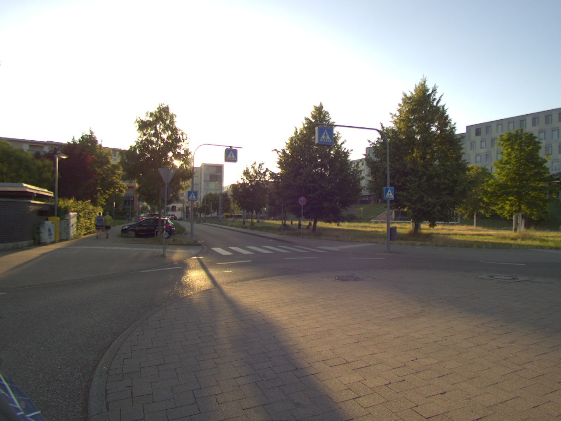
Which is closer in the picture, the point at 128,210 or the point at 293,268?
the point at 293,268

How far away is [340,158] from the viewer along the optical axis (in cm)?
2870

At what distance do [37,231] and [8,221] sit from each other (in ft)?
8.07

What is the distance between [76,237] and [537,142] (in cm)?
3313

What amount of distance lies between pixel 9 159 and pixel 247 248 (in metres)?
16.7

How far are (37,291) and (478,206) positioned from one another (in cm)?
5955

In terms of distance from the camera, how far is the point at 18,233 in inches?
581

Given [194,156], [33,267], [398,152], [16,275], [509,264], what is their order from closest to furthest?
[16,275], [33,267], [509,264], [194,156], [398,152]

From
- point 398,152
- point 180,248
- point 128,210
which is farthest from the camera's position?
point 128,210

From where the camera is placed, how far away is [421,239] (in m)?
23.6

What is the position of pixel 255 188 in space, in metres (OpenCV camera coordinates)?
(-3.38, -2.89, 47.64)

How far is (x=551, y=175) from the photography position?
83.8 ft

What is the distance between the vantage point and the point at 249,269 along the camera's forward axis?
469 inches

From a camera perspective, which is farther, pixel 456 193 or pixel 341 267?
pixel 456 193

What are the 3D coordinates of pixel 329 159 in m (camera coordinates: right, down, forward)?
(4.10, -4.15, 29.28)

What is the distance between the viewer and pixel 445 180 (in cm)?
2128

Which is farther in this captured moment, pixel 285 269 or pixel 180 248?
pixel 180 248

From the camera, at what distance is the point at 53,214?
1877 centimetres

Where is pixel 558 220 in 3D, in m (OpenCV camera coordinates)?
(48.50, 1.78, 60.86)

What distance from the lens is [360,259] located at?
14.9m

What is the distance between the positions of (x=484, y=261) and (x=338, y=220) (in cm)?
1586

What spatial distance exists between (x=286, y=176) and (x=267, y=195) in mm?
14163

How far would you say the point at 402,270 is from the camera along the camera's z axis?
10.8m
